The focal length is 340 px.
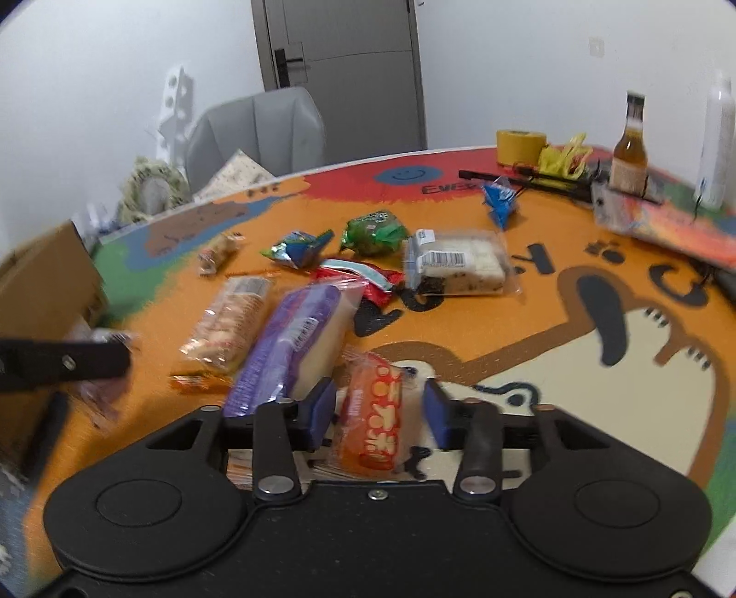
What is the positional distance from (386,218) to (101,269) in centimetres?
40.8

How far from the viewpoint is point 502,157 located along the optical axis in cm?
46.9

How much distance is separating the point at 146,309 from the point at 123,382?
0.528ft

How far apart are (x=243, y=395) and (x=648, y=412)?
20.8cm

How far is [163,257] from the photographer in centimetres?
35.0

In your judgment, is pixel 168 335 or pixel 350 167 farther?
pixel 350 167

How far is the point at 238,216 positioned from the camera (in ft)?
1.36

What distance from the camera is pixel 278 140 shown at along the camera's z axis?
0.97 meters

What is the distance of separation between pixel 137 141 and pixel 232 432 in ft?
7.05

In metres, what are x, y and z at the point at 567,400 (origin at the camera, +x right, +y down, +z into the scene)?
(0.098, 0.050, 0.154)

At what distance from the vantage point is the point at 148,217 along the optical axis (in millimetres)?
1457

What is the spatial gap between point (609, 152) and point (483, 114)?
0.77 metres

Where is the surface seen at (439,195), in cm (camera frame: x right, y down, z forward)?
(7.2, -12.7, 38.6)

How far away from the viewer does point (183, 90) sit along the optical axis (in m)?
1.38

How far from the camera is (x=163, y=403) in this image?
179 mm

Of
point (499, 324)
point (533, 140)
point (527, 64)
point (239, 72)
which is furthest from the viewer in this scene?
point (239, 72)

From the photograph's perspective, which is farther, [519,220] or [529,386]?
[519,220]

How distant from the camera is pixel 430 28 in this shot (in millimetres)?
1331

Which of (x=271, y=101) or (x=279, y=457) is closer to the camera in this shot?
(x=279, y=457)

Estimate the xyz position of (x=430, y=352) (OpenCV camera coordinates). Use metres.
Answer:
(0.030, 0.028, 0.195)

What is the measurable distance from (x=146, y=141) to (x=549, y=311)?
2.13 meters

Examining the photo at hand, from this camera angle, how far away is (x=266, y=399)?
14.0 centimetres

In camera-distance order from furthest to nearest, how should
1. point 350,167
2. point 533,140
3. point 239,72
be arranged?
point 239,72
point 350,167
point 533,140
